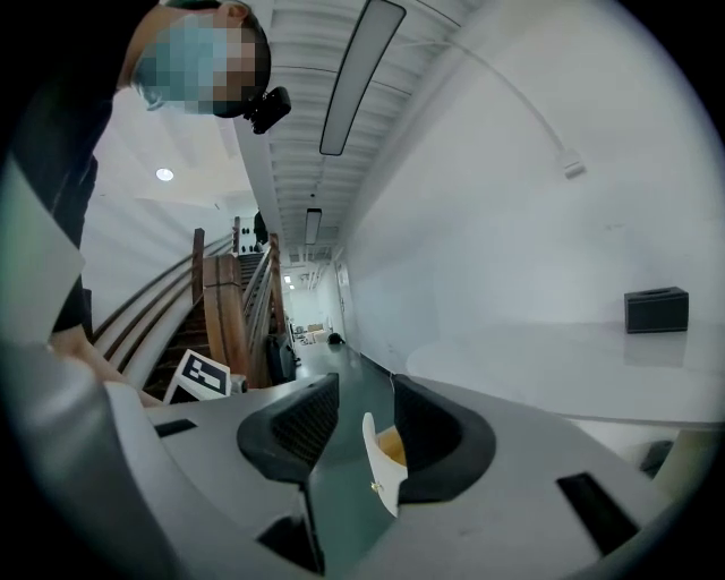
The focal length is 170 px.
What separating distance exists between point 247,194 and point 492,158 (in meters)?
6.008

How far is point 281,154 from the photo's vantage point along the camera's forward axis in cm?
145.0

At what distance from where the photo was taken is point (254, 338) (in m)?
1.231

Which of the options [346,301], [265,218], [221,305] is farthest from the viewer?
[346,301]

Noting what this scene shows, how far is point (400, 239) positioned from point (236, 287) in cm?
130.3

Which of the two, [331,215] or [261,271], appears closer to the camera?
[261,271]

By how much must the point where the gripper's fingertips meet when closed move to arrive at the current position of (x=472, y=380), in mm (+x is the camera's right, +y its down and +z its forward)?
(262, 158, 233)

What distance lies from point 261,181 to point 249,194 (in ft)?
12.689

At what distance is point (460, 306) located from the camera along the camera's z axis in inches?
38.16

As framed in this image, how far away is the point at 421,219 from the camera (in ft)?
3.923

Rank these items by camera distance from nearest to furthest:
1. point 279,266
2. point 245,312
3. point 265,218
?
point 245,312
point 265,218
point 279,266

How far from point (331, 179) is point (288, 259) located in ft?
8.255

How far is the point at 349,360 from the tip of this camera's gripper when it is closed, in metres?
3.176

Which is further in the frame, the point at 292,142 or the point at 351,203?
the point at 351,203

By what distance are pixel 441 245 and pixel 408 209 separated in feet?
1.597

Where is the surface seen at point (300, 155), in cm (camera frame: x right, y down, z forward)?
(-71.1, -149.3, 153.4)

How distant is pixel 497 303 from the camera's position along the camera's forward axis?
2.409ft

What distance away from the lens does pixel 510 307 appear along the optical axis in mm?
671

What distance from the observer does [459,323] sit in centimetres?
98.6

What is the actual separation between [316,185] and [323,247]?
1.997 meters

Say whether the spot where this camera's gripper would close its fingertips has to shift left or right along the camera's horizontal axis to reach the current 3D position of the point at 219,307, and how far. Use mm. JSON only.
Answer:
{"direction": "left", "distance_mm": 694}

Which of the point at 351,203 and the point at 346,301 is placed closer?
the point at 351,203

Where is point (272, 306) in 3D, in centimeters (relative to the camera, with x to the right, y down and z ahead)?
(-154.1, 25.8, 263.5)

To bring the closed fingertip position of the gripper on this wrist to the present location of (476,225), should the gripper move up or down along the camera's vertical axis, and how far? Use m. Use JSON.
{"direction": "up", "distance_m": 0.404}

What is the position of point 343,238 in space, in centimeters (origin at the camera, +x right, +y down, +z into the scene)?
(-41.7, -102.4, 323.7)

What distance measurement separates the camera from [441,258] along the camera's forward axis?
3.539 feet

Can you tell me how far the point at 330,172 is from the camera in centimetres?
189.7
